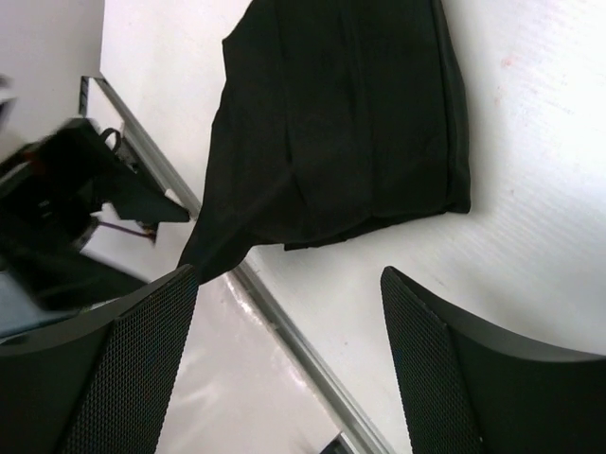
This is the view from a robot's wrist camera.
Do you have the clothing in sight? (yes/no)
Yes.
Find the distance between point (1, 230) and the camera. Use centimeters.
23.5cm.
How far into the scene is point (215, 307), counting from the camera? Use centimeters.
50.9cm.
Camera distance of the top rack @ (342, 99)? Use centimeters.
Top rack not found.
